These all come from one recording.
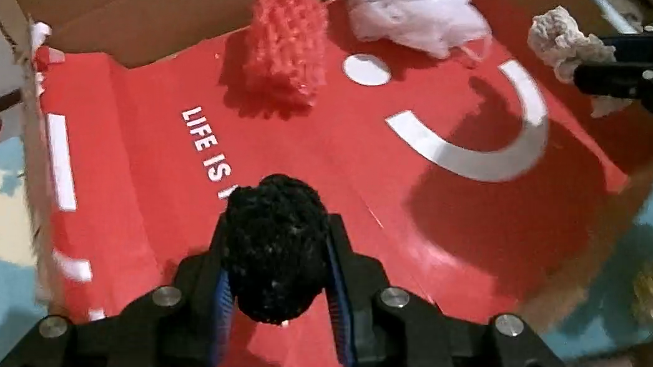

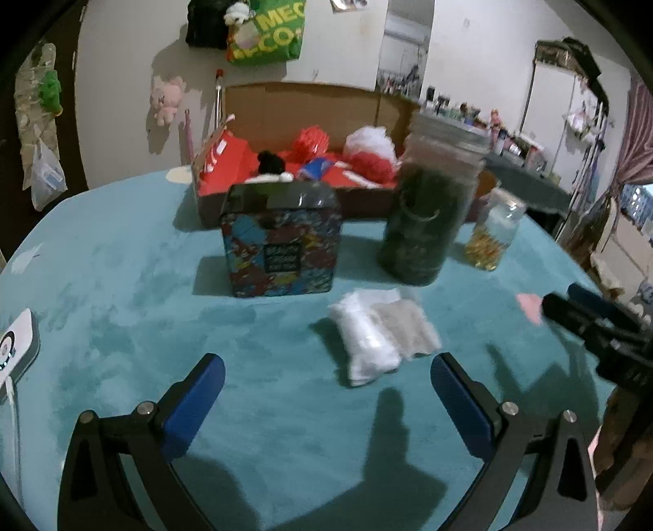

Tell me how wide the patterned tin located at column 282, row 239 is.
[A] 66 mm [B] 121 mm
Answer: A
